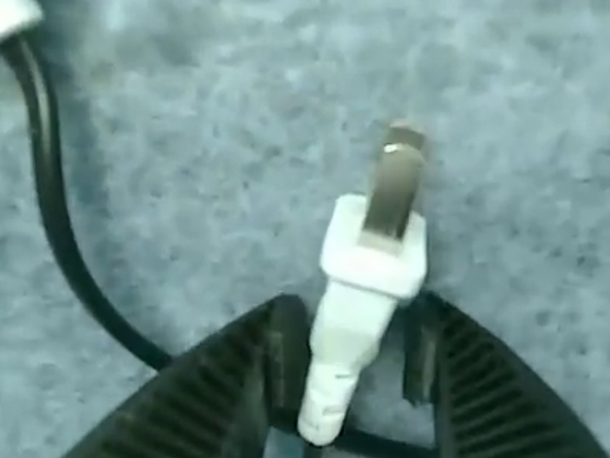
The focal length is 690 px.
What's the distance from my viewpoint to point column 5, row 99? Report lengths in meters.
0.102

Please report the distance between the lens and point column 74, row 88. Report lengths in meters.
0.100

How much distance separates the camera from point column 9, row 391? Report lengths in meters.
0.122

Can you tell if point column 271, row 105 is more than 0.24 m away from the camera? (Y/N)
N.

Range to point column 129, row 389? Report lengths in meters.
0.120

How far is it from point column 74, row 88 over to point column 5, row 99? Report lengths in meters.
0.010

Judging from the image, how far is point column 9, row 391 from point column 360, row 171? Report lengths in meters.
0.070

How far is point column 601, row 42 from me, looking through this camera? Report lengths in meters.
0.092

